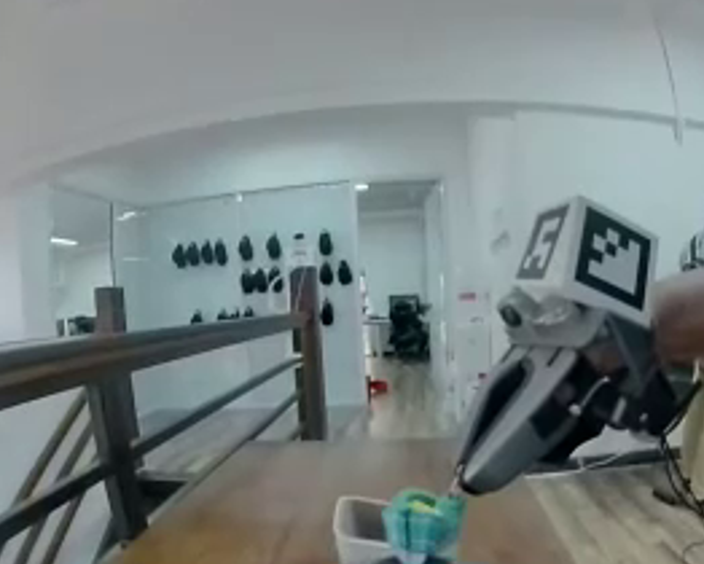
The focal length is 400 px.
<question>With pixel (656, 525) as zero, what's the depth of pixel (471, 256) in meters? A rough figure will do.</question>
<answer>2.3 metres more distance.</answer>
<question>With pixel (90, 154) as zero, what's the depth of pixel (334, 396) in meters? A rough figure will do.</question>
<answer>1.6 metres more distance.</answer>
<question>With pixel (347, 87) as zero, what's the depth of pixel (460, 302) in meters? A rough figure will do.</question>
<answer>1.0 metres more distance.</answer>
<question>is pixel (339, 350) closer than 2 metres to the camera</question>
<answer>no</answer>
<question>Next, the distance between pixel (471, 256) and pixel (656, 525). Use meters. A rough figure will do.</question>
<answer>Roughly 2.7 metres in a straight line.</answer>
